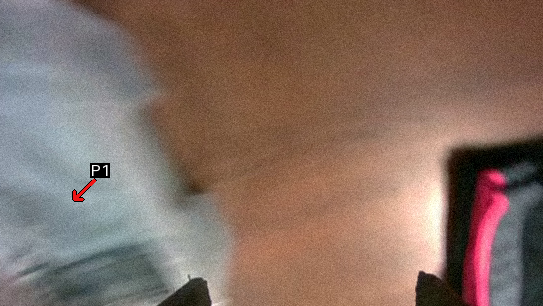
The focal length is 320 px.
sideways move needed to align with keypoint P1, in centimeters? 23.2 cm left.
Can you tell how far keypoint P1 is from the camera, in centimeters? 32.7 cm.
